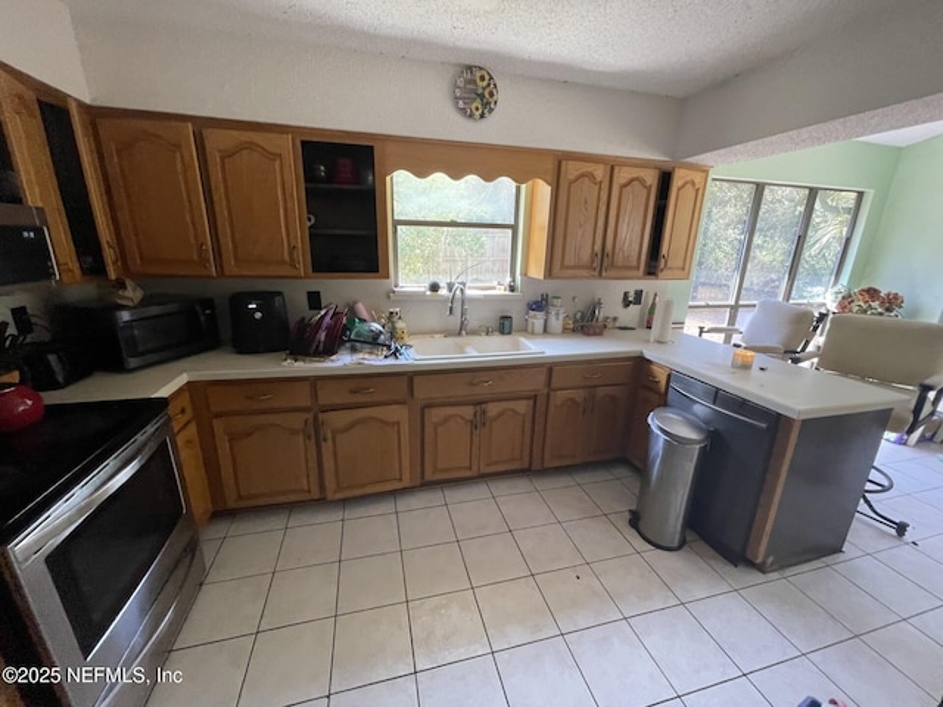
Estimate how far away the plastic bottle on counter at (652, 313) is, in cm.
300.8
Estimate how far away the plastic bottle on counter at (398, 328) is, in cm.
247.9
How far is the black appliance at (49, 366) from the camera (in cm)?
157.6
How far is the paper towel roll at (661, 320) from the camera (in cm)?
258.6
